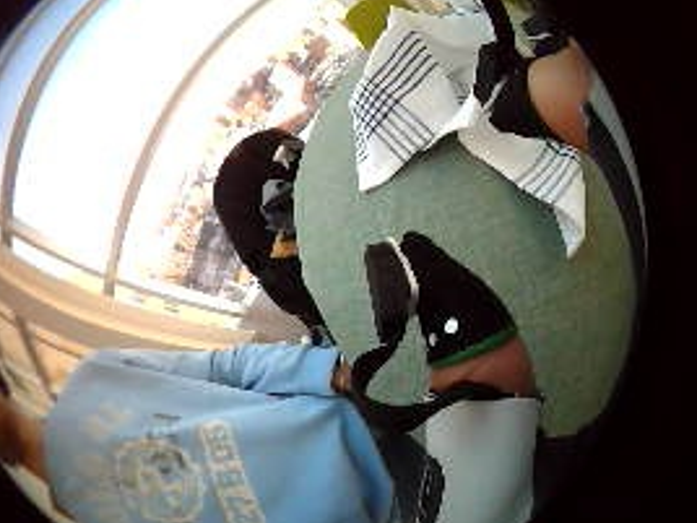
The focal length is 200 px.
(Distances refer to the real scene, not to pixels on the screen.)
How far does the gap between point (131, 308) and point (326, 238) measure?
137.9cm

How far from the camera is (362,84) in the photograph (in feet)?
0.71

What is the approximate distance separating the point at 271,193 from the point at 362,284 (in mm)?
448

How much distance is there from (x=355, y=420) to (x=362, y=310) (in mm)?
157

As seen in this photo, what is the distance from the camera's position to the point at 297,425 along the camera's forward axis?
0.637 ft

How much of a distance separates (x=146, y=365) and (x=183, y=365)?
0.225ft

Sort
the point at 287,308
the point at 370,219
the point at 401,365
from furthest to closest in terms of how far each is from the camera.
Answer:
the point at 287,308, the point at 370,219, the point at 401,365

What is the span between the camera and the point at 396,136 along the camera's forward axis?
0.22m

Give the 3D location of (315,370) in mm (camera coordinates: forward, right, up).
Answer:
(267, -41, -158)

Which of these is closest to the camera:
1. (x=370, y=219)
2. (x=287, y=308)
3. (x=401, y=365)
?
(x=401, y=365)

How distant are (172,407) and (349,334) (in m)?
0.26

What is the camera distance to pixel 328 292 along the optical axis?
0.818 feet

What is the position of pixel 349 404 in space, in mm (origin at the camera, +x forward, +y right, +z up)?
(244, 11, -196)

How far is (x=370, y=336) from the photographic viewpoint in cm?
19.6

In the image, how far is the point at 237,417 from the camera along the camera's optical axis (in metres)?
0.18

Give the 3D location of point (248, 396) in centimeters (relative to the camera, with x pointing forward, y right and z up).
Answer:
(24.3, -14.0, -20.9)

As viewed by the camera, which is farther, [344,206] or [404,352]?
[344,206]

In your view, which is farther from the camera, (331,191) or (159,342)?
(159,342)

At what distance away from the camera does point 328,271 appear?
26.1cm

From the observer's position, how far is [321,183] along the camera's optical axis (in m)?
0.34

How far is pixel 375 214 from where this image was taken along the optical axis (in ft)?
0.80

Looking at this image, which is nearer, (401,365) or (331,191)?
(401,365)

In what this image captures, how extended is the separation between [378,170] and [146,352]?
0.50m
